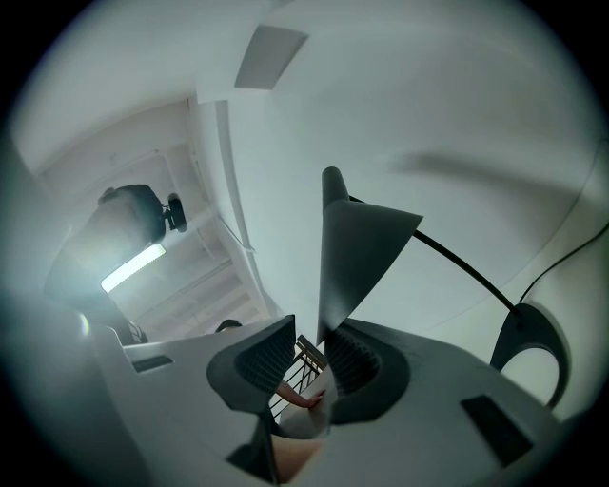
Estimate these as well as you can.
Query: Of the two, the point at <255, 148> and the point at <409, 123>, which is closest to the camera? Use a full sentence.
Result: Of the point at <255, 148> and the point at <409, 123>, the camera is closer to the point at <409, 123>.
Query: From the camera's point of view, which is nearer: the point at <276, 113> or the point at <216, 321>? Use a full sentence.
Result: Out of the point at <276, 113> and the point at <216, 321>, closest to the camera is the point at <276, 113>.
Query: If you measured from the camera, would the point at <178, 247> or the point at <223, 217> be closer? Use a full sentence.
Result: Between the point at <178, 247> and the point at <223, 217>, the one closer to the camera is the point at <223, 217>.
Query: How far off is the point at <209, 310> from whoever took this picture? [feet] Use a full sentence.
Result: From the viewpoint of this photo, the point at <209, 310> is 9.9 feet away.
